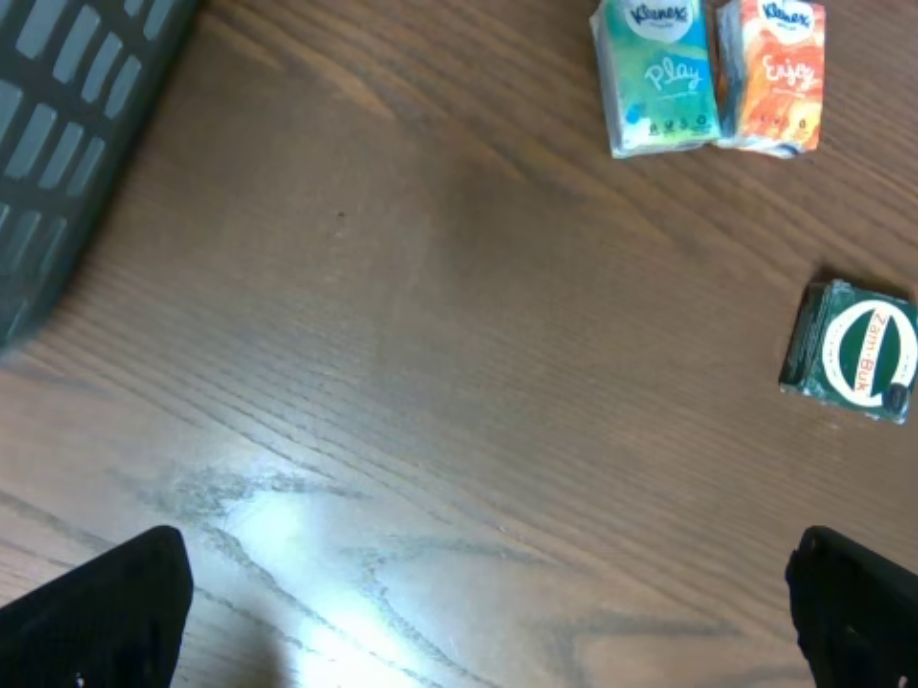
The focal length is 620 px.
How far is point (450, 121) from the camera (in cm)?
32.0
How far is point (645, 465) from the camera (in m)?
0.338
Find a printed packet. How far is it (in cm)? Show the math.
Pixel: (771, 29)
Edge pixels: (723, 79), (823, 79)
Size in the image = 823 - 723 = 100 px
Physical size ≈ 5.1 cm
Depth = focal length × physical size / size in the image = 620 × 5.1 / 100 = 31.6 cm
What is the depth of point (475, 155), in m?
0.322
